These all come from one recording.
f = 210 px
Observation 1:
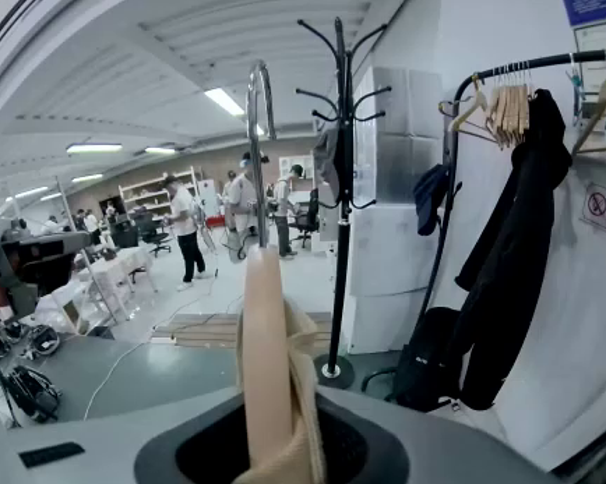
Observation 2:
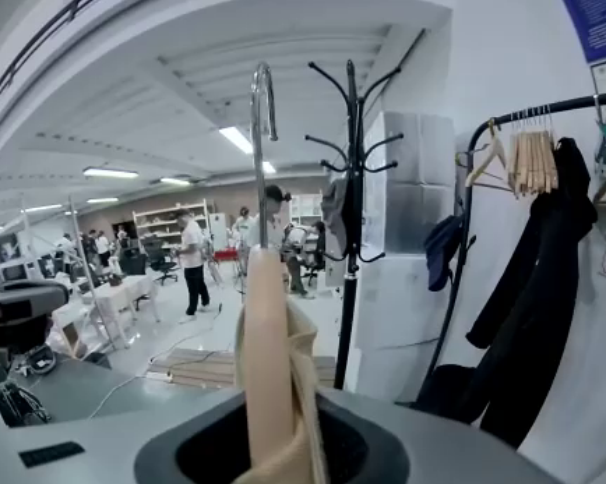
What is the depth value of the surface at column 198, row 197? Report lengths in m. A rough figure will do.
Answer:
5.1 m
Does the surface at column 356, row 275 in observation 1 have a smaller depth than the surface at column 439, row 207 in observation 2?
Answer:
nope
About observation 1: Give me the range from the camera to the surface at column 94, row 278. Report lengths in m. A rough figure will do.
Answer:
1.8 m
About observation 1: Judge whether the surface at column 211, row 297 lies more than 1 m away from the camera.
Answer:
yep
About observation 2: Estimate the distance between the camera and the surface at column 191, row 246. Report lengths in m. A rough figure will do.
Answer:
2.8 m
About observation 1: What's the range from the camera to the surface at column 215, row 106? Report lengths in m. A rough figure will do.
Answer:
3.5 m
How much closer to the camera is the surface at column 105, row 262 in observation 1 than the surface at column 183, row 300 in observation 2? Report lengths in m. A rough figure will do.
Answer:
1.3 m
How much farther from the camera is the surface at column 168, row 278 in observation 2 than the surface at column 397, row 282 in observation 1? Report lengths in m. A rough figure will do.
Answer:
3.6 m
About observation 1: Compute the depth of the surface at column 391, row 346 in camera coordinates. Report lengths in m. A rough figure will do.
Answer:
1.3 m
